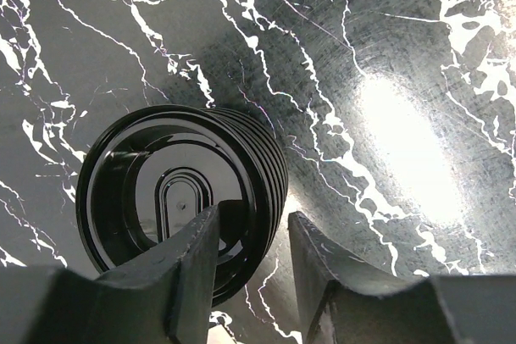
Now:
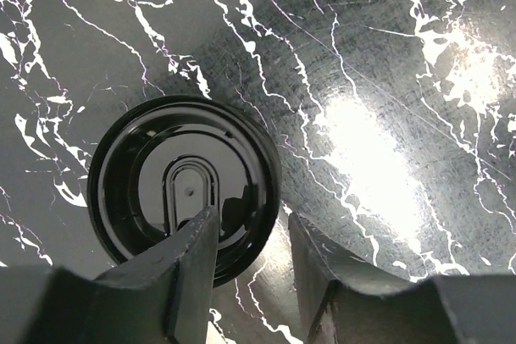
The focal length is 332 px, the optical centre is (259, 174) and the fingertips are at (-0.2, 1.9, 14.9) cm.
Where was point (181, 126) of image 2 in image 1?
[172, 136]
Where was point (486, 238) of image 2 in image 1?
out of view
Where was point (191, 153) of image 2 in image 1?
[182, 165]
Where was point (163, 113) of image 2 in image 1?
[147, 125]
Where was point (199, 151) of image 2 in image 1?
[190, 162]
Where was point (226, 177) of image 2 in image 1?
[219, 188]
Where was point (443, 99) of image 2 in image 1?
[473, 93]
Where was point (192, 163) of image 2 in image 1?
[184, 176]
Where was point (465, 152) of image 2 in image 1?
[499, 152]
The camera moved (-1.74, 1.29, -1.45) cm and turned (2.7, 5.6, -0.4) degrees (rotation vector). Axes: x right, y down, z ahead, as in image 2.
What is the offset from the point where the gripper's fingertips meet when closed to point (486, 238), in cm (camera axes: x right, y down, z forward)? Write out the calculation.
Match in image 1: out of view, so can't triangulate
Depth ≈ 25.6 cm
Right of the camera ≈ 17.8 cm
Down from the camera ≈ 5.0 cm
Offset = (right, down, depth) - fingertips = (17.8, 5.0, 25.6) - (-0.2, 1.9, 14.9) = (18.0, 3.1, 10.7) cm
Would closing now pinch that exact spot? no
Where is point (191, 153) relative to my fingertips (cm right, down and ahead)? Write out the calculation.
Match in image 1: (182, 165)
Lens distortion: small
Corrected for the turn = (182, 165) rotated by (-2.7, -5.6, 0.4) degrees = (147, 180)
Parallax in x = 147 - 191 = -44 px
Pixels from centre = 147 - 259 = -112 px
Depth = (focal length × move right - pixels from centre × move ahead) / parallax = (332 × (-1.74) - (-112) × (-1.45)) / (-44) = (-577.68 - 162.4) / (-44) = -740.08 / (-44) = 16.8 cm
Right of the camera = (x - centre x) × depth / focal length = (191 - 259) × 16.8 / 332 = -3.4 cm
Down from the camera = (y - centre y) × depth / focal length = (153 - 174) × 16.8 / 332 = -1.1 cm
Offset = (right, down, depth) - fingertips = (-3.4, -1.1, 16.8) - (-0.2, 1.9, 14.9) = (-3.2, -3.0, 1.9) cm
Would closing now pinch that exact spot? no
